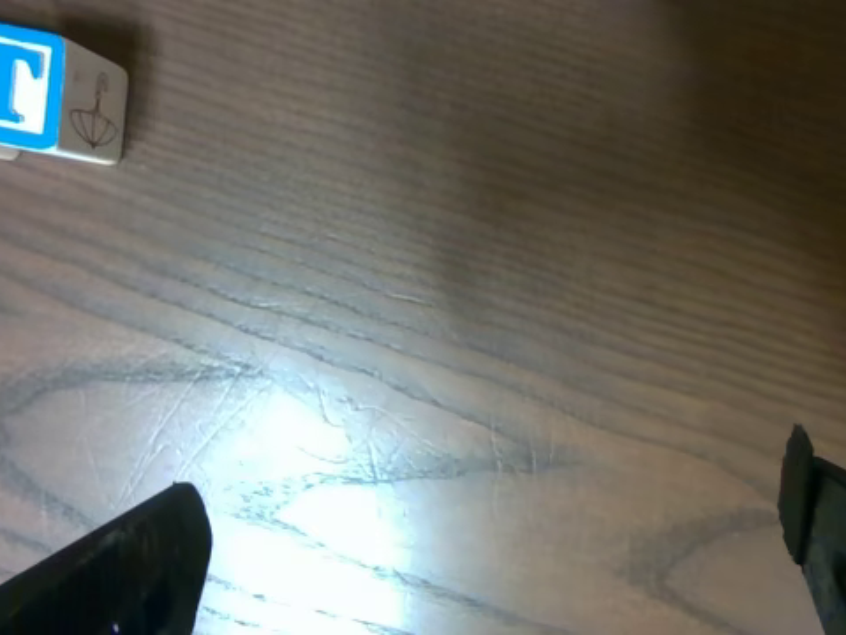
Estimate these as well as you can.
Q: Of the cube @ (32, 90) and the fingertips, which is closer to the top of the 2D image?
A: The cube @ (32, 90)
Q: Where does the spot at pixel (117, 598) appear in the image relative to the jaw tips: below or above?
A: Below
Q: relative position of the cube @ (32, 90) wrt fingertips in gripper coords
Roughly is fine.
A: Left by 12 cm, up by 6 cm, forward by 9 cm
